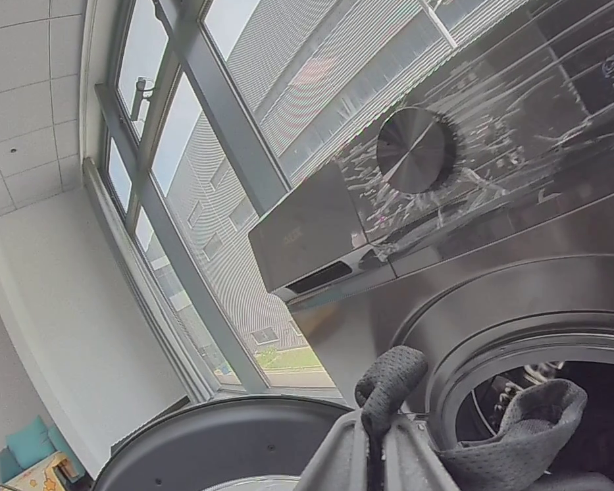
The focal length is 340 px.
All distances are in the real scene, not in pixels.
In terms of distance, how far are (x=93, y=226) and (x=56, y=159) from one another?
871 mm

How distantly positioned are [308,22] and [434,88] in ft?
3.548

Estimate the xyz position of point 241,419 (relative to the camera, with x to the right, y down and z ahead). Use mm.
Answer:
(-73, 182, 342)

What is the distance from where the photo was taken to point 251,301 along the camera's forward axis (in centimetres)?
227.7

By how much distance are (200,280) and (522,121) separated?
2693 millimetres

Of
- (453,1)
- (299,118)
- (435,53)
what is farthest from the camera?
(299,118)

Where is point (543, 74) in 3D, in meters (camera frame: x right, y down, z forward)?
(0.129, -0.096, 0.149)

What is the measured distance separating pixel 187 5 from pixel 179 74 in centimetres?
47.7

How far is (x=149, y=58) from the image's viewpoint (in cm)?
203.0

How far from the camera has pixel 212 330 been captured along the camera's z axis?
105.03 inches

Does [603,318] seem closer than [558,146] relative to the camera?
No

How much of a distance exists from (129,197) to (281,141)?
251.5cm

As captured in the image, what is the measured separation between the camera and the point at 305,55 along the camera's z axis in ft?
3.684

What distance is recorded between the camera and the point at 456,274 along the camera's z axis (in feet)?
0.812

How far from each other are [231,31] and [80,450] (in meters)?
3.608

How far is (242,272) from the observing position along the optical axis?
87.27 inches

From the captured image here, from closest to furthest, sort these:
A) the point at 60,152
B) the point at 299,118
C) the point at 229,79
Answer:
the point at 299,118 < the point at 229,79 < the point at 60,152

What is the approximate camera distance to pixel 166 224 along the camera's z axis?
8.867ft

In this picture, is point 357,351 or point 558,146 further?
point 357,351

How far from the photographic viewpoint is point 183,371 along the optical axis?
136.39 inches

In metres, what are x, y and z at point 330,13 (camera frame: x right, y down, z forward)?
(0.052, -0.754, 0.979)

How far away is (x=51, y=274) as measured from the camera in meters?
3.299

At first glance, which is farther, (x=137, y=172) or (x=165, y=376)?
(x=165, y=376)
